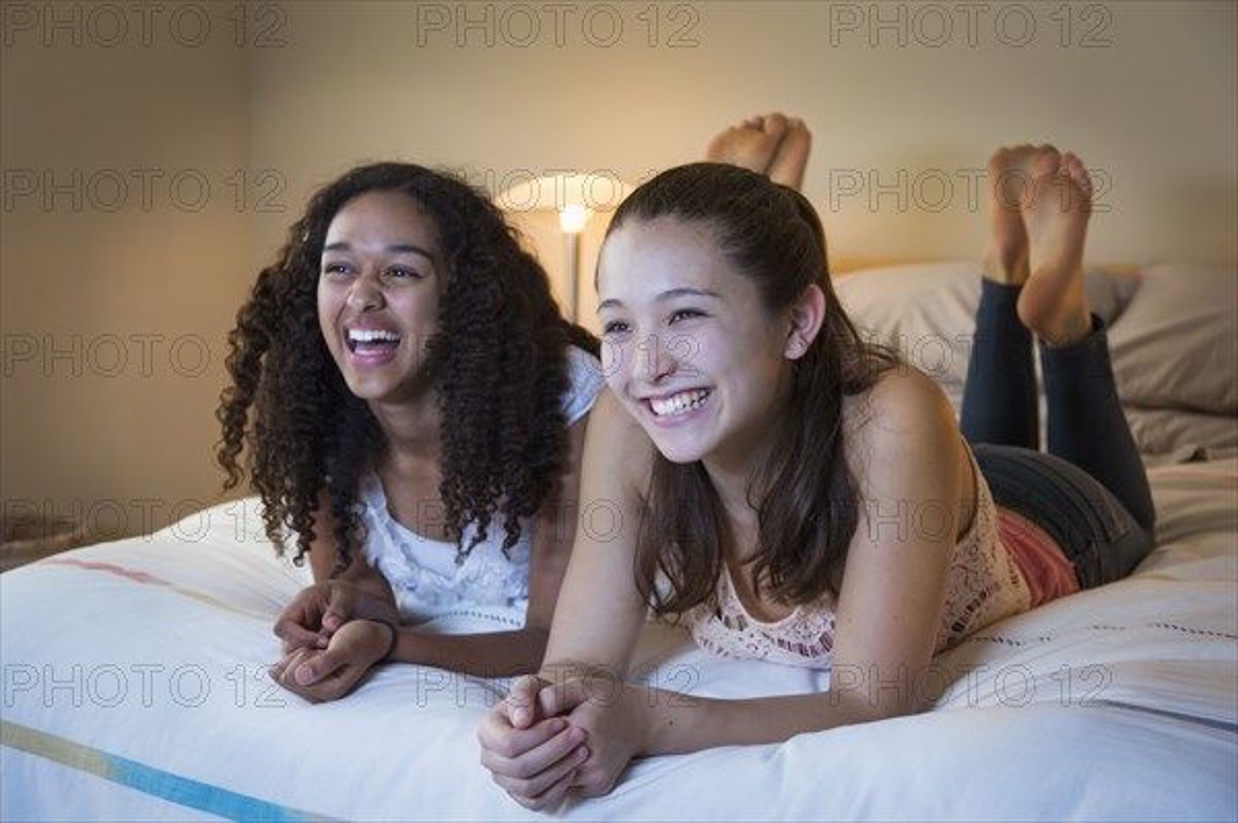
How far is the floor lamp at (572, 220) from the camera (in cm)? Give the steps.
Endpoints: (621, 179), (565, 315)
True size ≈ 31.8 cm
Size in the image = sqrt((621 - 565)^2 + (315 - 179)^2) = 147 px
Focal length ≈ 1310 px
Distance = focal length * true size / size in the image = 1310 * 31.8 / 147 = 283.4 cm
